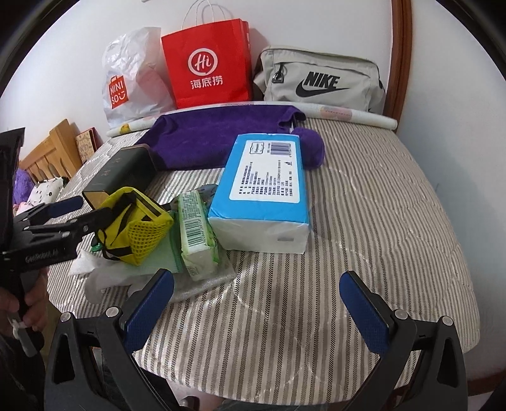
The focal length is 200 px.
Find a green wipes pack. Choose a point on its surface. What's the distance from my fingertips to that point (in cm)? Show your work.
Where the fingertips would meet: at (259, 269), depth ≈ 12.9 cm
Green wipes pack: at (196, 237), depth ≈ 15.5 cm
Ahead = object depth − fingertip depth = 15.5 − 12.9 = 2.6 cm
Right of the fingertips ≈ -5.1 cm
Down from the fingertips ≈ -1.8 cm
Total distance = √(ahead² + right² + down²) = √(2.6² + (-5.1)² + (-1.8)²) = 6.0 cm
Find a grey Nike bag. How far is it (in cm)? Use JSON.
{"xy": [319, 82], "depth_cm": 38.7}
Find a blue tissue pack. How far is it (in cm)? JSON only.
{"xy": [262, 190], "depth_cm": 18.1}
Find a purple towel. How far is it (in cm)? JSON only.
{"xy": [215, 139], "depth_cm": 36.8}
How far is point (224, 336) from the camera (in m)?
0.153
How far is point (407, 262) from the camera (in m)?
0.180
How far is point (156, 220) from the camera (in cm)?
16.7
